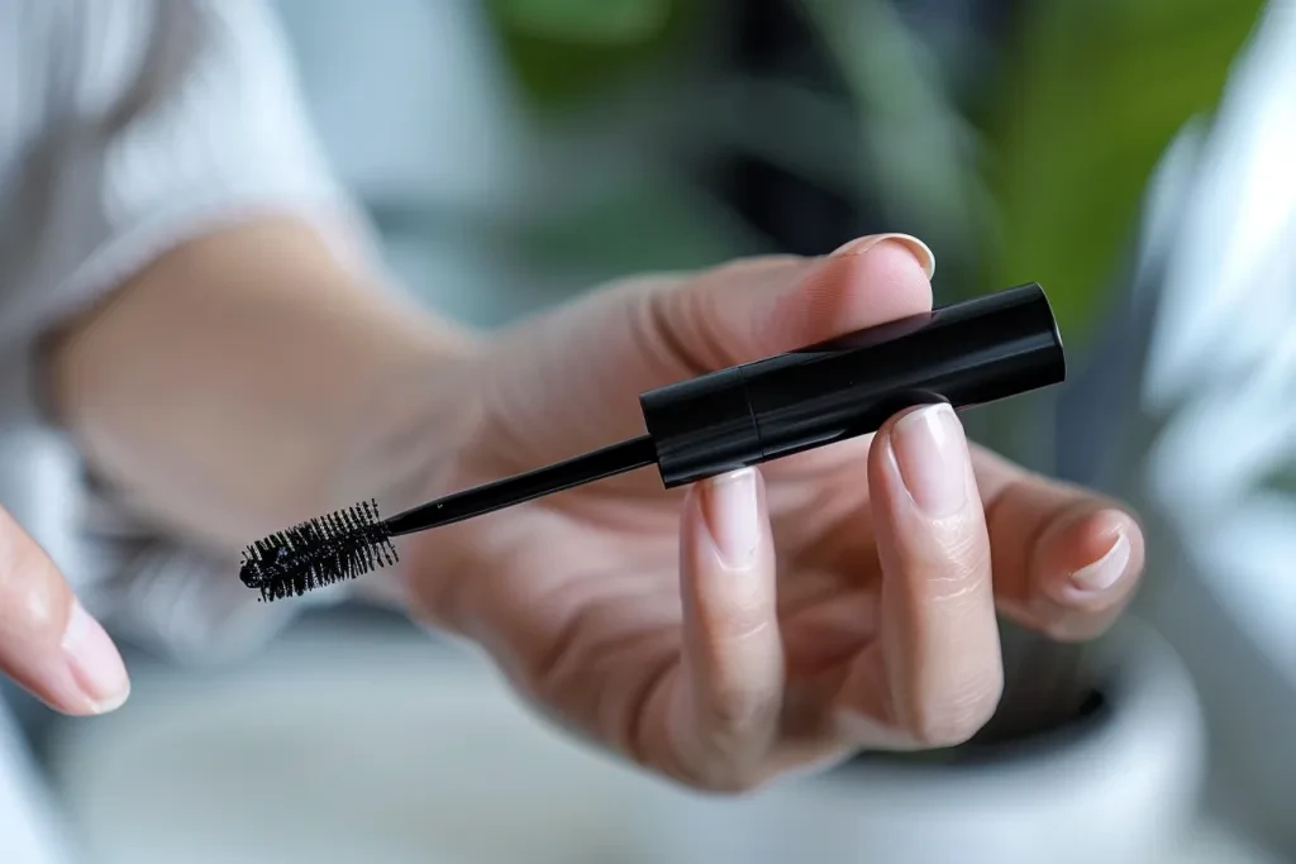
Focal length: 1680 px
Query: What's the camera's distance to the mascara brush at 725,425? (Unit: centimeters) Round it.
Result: 24
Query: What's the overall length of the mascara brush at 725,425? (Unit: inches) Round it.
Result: 5
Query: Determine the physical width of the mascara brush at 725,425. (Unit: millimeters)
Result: 13
